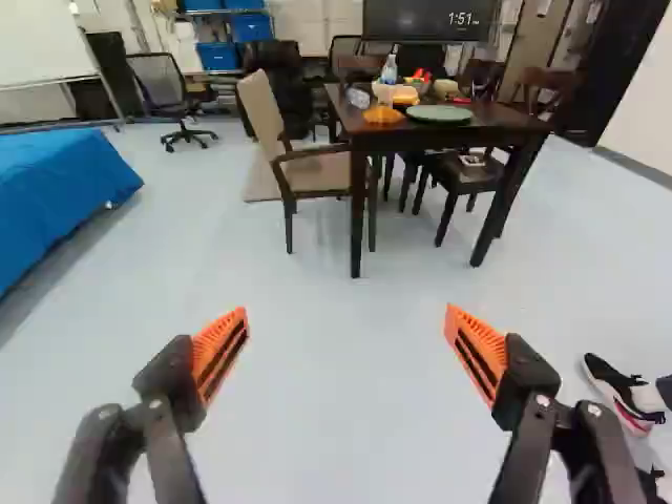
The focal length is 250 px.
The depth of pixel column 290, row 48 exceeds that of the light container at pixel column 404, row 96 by 176 centimetres.
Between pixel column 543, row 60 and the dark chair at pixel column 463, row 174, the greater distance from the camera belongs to pixel column 543, row 60.
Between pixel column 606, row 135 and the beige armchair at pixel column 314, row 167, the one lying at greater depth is pixel column 606, row 135.
